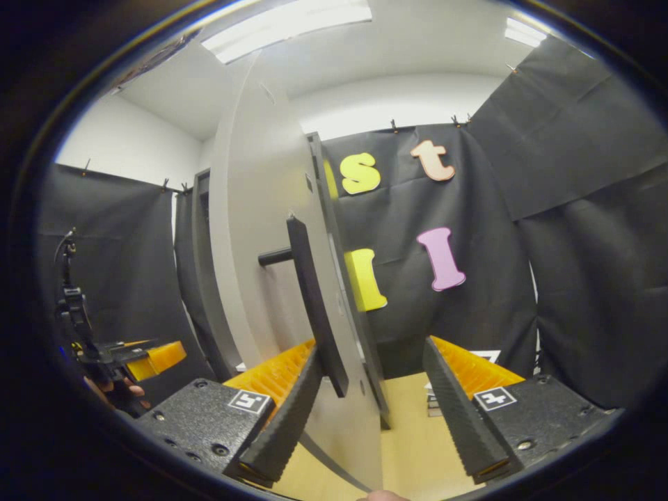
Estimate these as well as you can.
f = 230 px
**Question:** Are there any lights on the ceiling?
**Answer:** Yes, there are bright lights on the ceiling.

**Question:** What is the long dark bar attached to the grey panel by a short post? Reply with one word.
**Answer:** Handle

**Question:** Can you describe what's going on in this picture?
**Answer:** A fisheye view shows a black gripper with orange-backed fingers reaching toward a grey door panel with a dark bar handle. Black sheets hang around the space, with colourful cut-out letters on the one at the back. Another device with an orange part is visible at the left, and bright ceiling lights shine overhead.

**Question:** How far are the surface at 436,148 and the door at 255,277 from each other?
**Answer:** 37.6 inches

